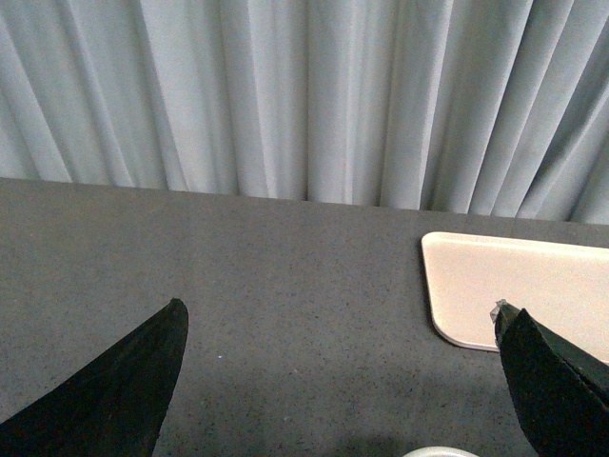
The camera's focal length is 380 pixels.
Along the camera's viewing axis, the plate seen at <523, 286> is 50 cm out.
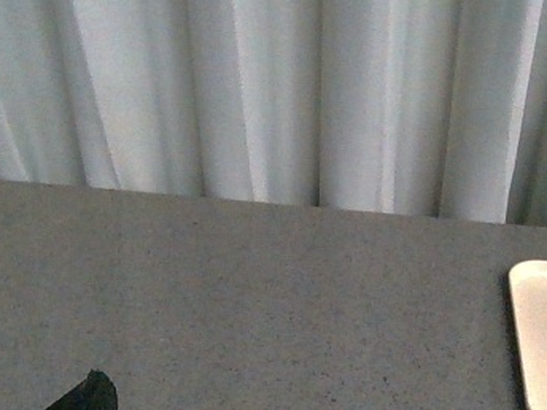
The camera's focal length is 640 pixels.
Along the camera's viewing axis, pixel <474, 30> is 59 cm out.
